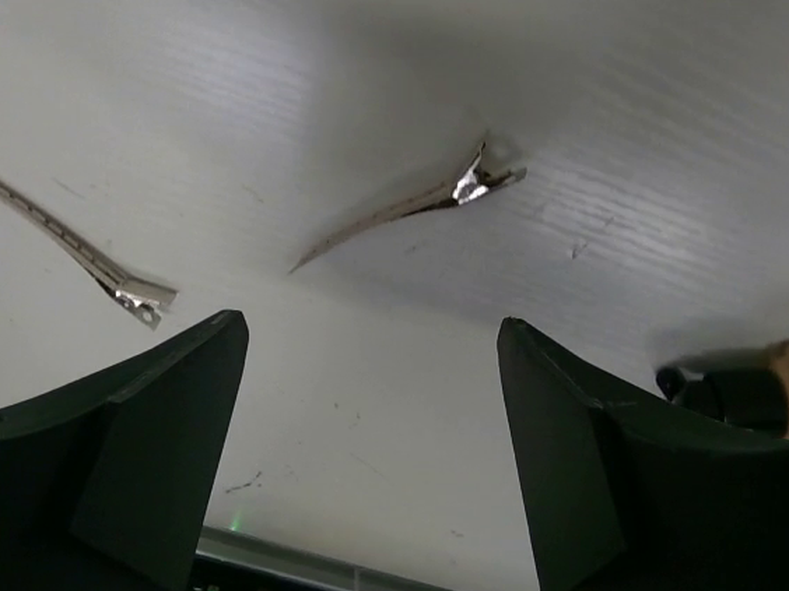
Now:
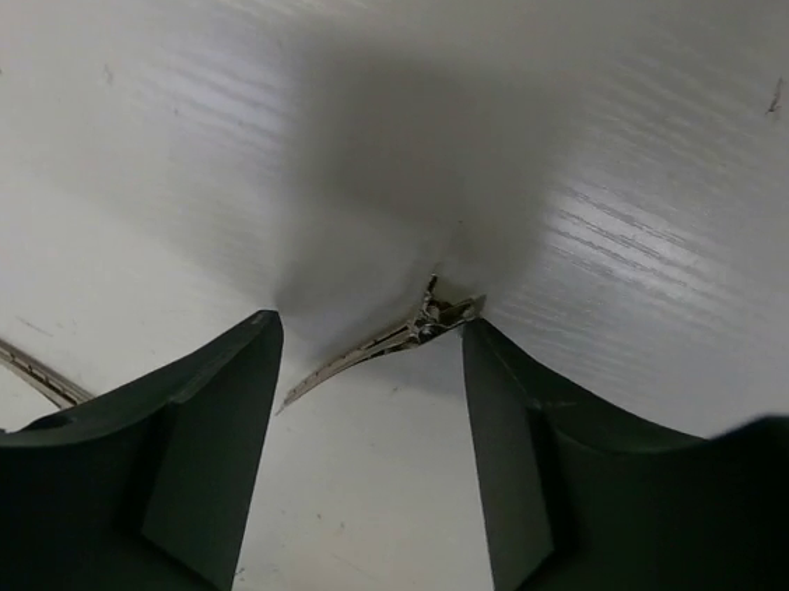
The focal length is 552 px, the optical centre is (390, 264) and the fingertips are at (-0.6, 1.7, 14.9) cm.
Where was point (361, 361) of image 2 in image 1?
[391, 220]
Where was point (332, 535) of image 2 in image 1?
[348, 428]
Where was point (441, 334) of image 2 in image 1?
[481, 196]
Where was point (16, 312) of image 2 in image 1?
[51, 170]
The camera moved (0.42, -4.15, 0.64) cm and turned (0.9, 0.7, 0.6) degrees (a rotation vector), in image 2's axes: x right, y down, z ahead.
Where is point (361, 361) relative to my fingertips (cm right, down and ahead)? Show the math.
Match in image 1: (391, 220)
Lens distortion: small
Without the rotation = (391, 220) rotated by (-0.9, -0.7, -0.6) degrees = (384, 229)
Shift in y = 229 − 361 = -132 px
Pixels from centre = 229 − 264 = -35 px
Depth = (focal length × move down − pixels from centre × move ahead) ÷ shift = (552 × (-4.15) − (-35) × 0.64) ÷ (-132) = (-2290.8 − (-22.4)) ÷ (-132) = -2268.4 ÷ (-132) = 17.2 cm
Right of the camera = (x − centre x) × depth ÷ focal length = (361 − 390) × 17.2 ÷ 552 = -0.9 cm
Down from the camera = (y − centre y) × depth ÷ focal length = (361 − 264) × 17.2 ÷ 552 = 3.0 cm
From the fingertips = (right, down, depth) − fingertips = (-0.9, 3.0, 17.2) − (-0.6, 1.7, 14.9) = (-0.3, 1.3, 2.3) cm
Between the fingers? no
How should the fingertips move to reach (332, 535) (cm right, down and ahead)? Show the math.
Match in image 1: (348, 428)
Lens distortion: small
Without the rotation = (348, 428) rotated by (-0.9, -0.7, -0.6) degrees = (343, 438)
Shift in y = 438 − 535 = -97 px
Pixels from centre = 438 − 264 = 174 px
Depth = (focal length × move down − pixels from centre × move ahead) ÷ shift = (552 × (-4.15) − 174 × 0.64) ÷ (-97) = (-2290.8 − 111.36) ÷ (-97) = -2402.16 ÷ (-97) = 24.8 cm
Right of the camera ≈ -2.6 cm
Down from the camera ≈ 12.3 cm
From the fingertips = (right, down, depth) − fingertips = (-2.6, 12.3, 24.8) − (-0.6, 1.7, 14.9) = (-2.0, 10.6, 9.9) cm
Between the fingers? no
